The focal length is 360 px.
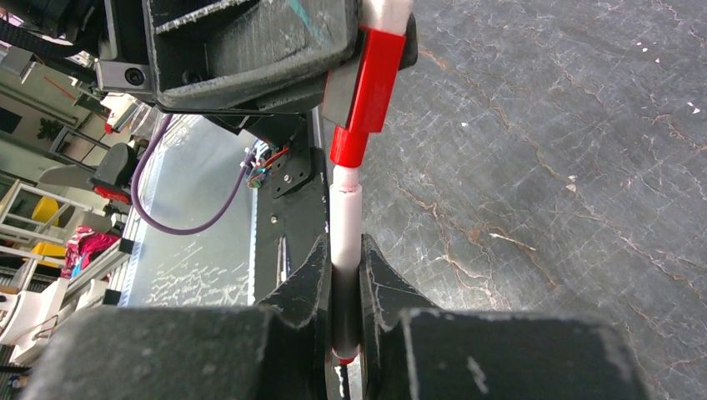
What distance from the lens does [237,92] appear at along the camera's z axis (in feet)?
0.35

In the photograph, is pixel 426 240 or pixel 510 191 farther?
pixel 426 240

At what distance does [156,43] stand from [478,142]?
25.5 cm

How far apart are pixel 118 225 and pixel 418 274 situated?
3.50m

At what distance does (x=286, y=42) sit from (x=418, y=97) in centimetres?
30.3

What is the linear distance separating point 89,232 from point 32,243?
1526 millimetres

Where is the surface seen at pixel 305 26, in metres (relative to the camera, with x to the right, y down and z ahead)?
(-0.011, -0.041, 0.085)

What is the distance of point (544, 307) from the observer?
22.4cm

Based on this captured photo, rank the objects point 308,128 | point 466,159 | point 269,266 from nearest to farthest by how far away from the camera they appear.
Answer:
point 466,159
point 269,266
point 308,128

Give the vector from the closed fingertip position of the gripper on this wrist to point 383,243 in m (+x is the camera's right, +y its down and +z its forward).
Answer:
(0.031, 0.022, 0.176)

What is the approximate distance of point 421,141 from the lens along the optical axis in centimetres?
34.6

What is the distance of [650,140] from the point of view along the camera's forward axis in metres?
0.22

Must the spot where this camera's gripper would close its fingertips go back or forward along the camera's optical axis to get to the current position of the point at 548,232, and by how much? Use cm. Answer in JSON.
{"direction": "forward", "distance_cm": 9.1}

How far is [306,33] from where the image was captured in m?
0.08

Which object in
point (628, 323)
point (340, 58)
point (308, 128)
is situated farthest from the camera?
point (308, 128)

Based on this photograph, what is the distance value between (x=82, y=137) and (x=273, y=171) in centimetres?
432.6

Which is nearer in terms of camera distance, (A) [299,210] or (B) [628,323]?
(B) [628,323]

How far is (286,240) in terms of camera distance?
1.350 feet

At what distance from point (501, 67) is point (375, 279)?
29.5 cm

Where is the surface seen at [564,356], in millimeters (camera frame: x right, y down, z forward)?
(19, 14, 31)

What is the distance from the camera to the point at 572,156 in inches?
9.86

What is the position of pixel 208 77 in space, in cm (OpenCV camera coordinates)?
(-5.1, -4.4, 12.7)

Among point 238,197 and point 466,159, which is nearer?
point 466,159

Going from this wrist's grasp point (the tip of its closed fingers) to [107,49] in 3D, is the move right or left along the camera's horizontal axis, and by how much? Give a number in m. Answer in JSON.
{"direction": "left", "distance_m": 0.091}

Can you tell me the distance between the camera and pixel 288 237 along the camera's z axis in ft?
1.35

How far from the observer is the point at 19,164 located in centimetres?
418.9

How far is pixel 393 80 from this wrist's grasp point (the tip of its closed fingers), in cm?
8.1
